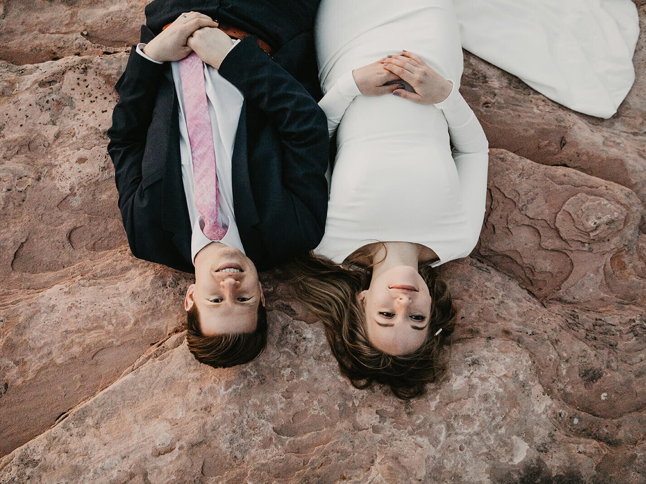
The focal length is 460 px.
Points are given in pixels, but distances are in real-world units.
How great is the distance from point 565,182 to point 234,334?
201 cm

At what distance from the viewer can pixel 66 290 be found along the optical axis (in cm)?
244

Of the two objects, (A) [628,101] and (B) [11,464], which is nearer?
(B) [11,464]

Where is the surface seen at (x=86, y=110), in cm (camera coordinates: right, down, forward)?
(-141, -79, 276)

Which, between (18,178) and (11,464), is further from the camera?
(18,178)

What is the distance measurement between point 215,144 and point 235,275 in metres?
0.68

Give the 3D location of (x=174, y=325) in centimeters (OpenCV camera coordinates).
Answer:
(-79, 44, 247)

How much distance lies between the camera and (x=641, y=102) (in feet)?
9.56

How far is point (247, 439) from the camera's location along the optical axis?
218cm

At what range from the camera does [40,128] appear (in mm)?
2707

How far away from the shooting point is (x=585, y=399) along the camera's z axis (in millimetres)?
2345

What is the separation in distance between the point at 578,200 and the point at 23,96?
3.26 meters

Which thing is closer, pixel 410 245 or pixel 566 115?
pixel 410 245

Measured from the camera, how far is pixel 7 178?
102 inches

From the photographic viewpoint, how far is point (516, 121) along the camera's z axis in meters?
2.86

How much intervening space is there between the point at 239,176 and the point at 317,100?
83 centimetres

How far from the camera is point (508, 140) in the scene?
2881mm

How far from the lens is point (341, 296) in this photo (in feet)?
7.92

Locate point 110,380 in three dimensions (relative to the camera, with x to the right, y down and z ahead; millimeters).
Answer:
(-1075, 701, 2345)

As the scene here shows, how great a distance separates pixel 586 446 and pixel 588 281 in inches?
34.2

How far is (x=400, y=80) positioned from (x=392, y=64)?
10 centimetres
